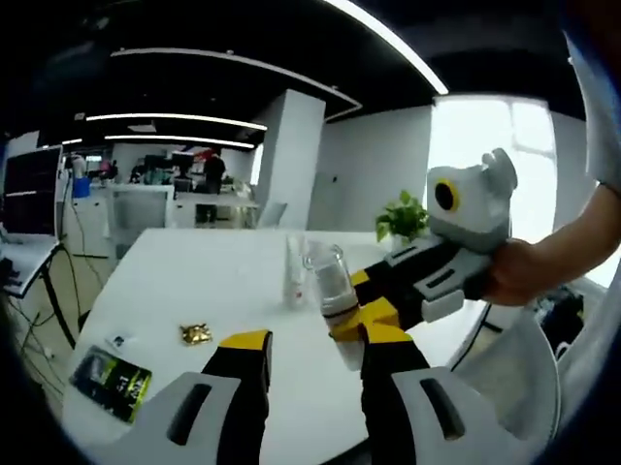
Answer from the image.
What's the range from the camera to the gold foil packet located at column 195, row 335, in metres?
The camera is 0.316 metres from the gold foil packet located at column 195, row 335.
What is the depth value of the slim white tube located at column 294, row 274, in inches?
18.4 inches from the camera.
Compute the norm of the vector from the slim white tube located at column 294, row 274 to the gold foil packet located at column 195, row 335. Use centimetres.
Around 26.1 centimetres.
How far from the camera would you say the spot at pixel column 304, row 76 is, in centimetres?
Maybe 235.5 centimetres.
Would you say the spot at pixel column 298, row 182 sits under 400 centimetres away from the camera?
yes
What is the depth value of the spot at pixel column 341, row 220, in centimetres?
Maybe 358.3 centimetres.
